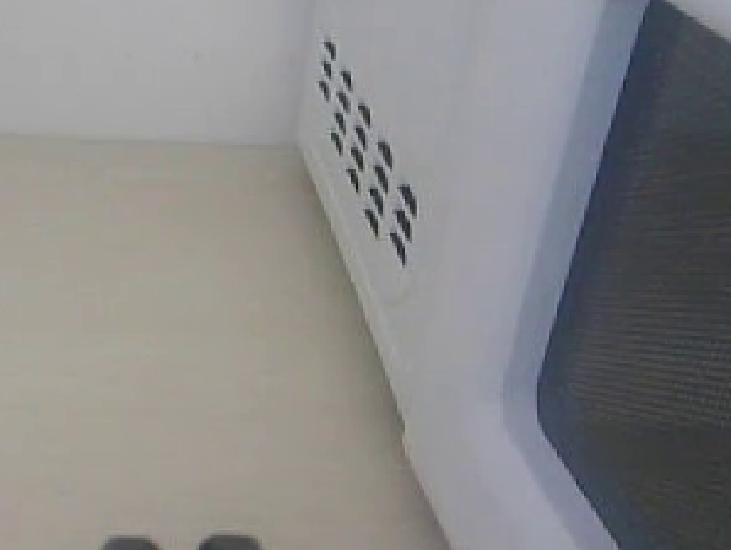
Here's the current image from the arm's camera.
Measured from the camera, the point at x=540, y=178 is 14.1 inches away.
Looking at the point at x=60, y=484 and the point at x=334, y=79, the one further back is the point at x=334, y=79.
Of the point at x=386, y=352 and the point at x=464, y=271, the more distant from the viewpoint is the point at x=386, y=352.
